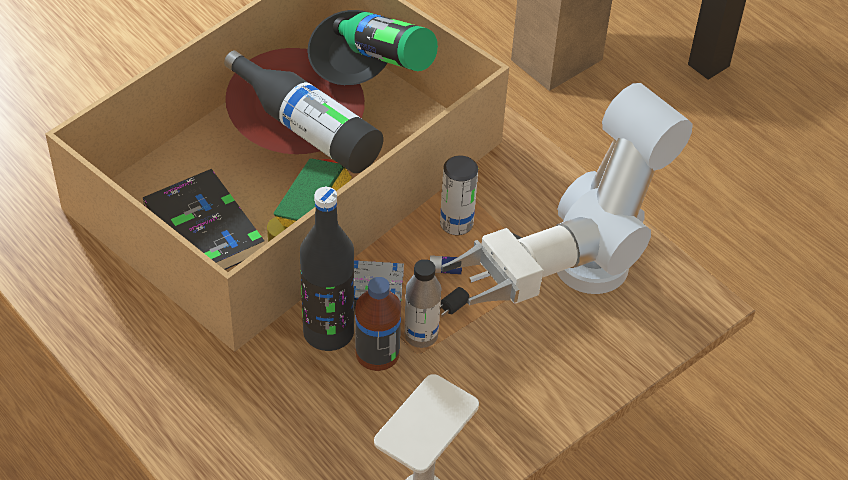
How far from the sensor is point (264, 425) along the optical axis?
2.190 m

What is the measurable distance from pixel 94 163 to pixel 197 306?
1.059 feet

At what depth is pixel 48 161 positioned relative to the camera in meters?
2.505

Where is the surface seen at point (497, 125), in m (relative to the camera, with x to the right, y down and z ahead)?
(0.120, -0.187, 2.521)

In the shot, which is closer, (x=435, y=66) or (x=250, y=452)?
(x=250, y=452)

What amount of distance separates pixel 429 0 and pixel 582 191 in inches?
73.07

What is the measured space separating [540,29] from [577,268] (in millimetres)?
1484

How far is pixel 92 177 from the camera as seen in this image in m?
2.278

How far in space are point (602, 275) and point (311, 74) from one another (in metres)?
0.591

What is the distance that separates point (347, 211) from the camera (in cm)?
229.7

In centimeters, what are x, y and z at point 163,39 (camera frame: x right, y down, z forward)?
(-45.5, -35.0, 270.2)

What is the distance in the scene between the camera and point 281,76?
94.30 inches

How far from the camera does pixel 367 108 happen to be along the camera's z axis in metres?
2.604

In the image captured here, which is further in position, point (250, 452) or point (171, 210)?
point (171, 210)

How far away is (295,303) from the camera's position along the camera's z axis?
233.2 cm

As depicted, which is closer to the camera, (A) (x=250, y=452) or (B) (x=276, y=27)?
(A) (x=250, y=452)

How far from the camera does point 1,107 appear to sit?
2.581m
